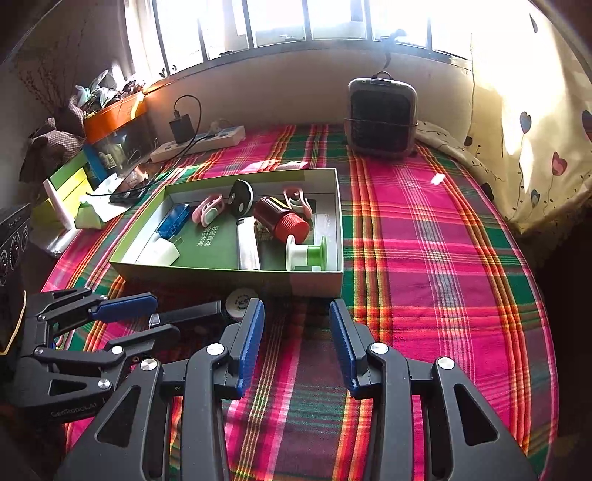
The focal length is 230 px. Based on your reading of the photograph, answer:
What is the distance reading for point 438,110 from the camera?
1.240ft

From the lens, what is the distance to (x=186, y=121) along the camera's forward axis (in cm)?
44.5

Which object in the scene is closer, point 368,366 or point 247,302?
point 368,366

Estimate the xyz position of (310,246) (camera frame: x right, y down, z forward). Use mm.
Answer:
(13, -1, 182)

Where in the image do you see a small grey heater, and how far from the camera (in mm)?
(383, 114), 284 mm

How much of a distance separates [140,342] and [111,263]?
13.4cm

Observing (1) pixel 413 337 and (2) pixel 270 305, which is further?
(2) pixel 270 305

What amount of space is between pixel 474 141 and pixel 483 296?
43.2 cm

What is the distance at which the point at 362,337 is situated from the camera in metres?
0.087

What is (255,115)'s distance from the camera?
50.6cm

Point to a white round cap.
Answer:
[242,299]

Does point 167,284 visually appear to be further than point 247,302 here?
Yes

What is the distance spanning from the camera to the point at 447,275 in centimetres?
17.5

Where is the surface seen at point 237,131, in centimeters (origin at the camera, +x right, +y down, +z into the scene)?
(-12.7, -26.0, 44.8)

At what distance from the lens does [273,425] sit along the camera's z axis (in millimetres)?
114

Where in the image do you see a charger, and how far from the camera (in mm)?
[182, 129], 445 mm

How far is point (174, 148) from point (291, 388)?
0.548m

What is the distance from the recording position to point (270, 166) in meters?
0.345

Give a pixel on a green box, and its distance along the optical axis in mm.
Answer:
[318,285], 164 mm

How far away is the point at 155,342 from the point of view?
0.385 feet

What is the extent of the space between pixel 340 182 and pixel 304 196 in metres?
0.061
